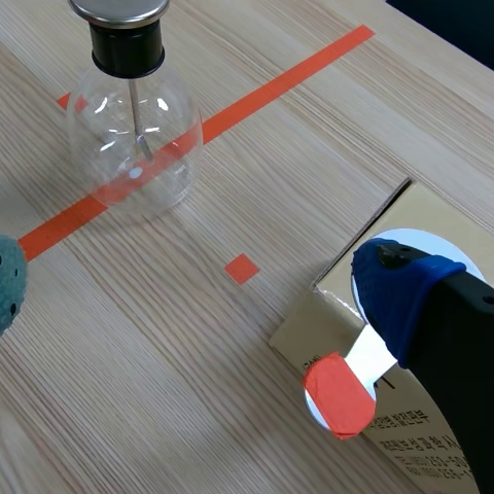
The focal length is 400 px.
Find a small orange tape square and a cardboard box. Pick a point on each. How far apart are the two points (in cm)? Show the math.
Small orange tape square: pixel (241, 268), depth ≈ 30.3 cm
Cardboard box: pixel (411, 431), depth ≈ 20.2 cm
Offset across the image ≈ 11.4 cm
Depth offset = 30.3 - 20.2 = 10.1 cm
Distance = sqrt(offset across the image^2 + depth offset^2) = sqrt(11.4^2 + 10.1^2) = 15.2 cm
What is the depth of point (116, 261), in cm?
29.5
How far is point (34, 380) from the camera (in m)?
0.253
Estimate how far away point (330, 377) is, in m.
0.168
